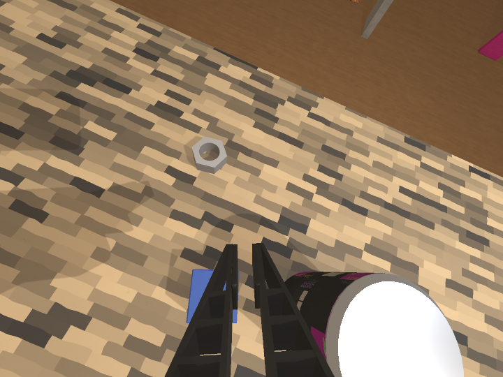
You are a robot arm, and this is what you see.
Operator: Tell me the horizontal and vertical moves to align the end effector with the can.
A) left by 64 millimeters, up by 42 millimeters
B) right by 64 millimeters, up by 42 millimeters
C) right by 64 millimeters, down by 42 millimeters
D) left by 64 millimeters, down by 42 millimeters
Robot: C
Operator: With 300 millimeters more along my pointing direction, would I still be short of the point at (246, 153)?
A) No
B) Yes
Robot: A
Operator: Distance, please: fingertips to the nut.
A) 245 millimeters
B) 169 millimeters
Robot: B
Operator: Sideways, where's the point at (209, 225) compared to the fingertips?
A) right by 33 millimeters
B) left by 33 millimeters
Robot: B
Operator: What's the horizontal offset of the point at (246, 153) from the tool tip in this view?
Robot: right by 4 millimeters
